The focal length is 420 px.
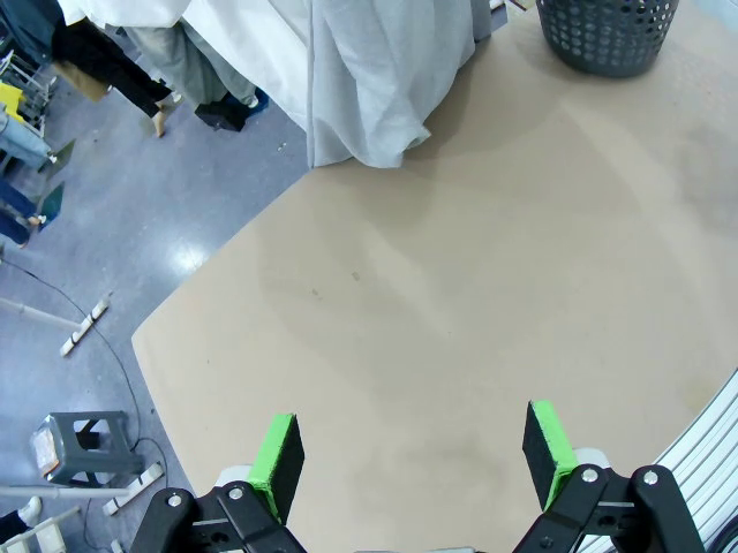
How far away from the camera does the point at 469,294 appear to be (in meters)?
0.470

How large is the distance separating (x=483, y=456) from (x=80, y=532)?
2.389 metres

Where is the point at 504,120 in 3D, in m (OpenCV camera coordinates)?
(0.187, -0.221, 0.521)

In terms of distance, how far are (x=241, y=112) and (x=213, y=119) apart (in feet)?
0.475

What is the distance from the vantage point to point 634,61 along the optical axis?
1.440 feet

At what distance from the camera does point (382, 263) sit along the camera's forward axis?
0.517m

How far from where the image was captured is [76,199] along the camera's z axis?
228.3cm

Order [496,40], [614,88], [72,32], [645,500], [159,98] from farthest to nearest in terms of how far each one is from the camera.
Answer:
[159,98] > [72,32] > [496,40] > [614,88] > [645,500]

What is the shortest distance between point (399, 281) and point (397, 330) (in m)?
0.059

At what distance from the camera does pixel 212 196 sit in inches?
71.55

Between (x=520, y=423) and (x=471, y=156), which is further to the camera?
(x=471, y=156)

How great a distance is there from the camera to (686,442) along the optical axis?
33.6 cm

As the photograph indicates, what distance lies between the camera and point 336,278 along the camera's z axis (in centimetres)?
53.0

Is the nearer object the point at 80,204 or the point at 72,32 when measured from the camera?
the point at 72,32

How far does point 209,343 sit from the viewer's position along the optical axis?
566mm

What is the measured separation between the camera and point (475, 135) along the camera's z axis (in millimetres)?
528

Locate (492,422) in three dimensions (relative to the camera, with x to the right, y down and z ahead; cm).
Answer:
(13.6, 15.2, 42.0)

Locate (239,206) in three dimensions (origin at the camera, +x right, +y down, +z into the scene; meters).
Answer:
(-0.558, -0.326, 1.739)

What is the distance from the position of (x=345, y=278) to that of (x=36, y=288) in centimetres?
279.0

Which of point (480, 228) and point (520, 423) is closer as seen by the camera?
point (520, 423)

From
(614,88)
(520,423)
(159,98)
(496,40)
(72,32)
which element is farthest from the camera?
(159,98)

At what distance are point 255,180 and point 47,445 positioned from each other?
4.837ft

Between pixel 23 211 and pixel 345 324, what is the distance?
310.4cm
